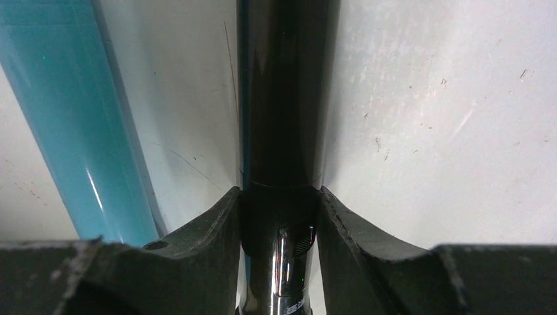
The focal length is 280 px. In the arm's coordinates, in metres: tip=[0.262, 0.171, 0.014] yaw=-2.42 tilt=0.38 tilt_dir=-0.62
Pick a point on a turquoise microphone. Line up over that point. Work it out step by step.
Turquoise microphone: pixel (86, 130)
Where the gripper would land: (279, 191)
Gap right in the picture ≈ -0.074 m
Gap up in the picture ≈ 0.043 m
Picture right, in the arm's axes = (cos(yaw), sin(yaw)) = (cos(-2.42), sin(-2.42)) = (-0.751, -0.661)
Picture up, in the arm's axes = (-sin(yaw), cos(yaw)) = (0.661, -0.751)
Move = gap right * picture right + gap up * picture up = -0.074 * (-0.751, -0.661) + 0.043 * (0.661, -0.751) = (0.084, 0.017) m
Goal = tip + move = (0.262, 0.171) + (0.084, 0.017) = (0.346, 0.188) m
Distance to move = sqrt(0.084^2 + 0.017^2) = 0.086 m
Lined up to begin with (within 0.02 m)? 0.086 >= 0.02, so no
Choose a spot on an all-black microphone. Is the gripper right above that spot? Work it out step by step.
All-black microphone: pixel (286, 98)
Where the gripper would land: (279, 191)
Gap right in the picture ≈ 0.003 m
Gap up in the picture ≈ 0.058 m
Picture right, in the arm's axes = (cos(yaw), sin(yaw)) = (cos(-2.42), sin(-2.42)) = (-0.751, -0.661)
Picture up, in the arm's axes = (-sin(yaw), cos(yaw)) = (0.661, -0.751)
Move = gap right * picture right + gap up * picture up = 0.003 * (-0.751, -0.661) + 0.058 * (0.661, -0.751) = (0.036, -0.046) m
Goal = tip + move = (0.262, 0.171) + (0.036, -0.046) = (0.298, 0.125) m
Distance to move = sqrt(0.036^2 + (-0.046)^2) = 0.058 m
Lined up (within 0.02 m)? 0.058 >= 0.02, so no
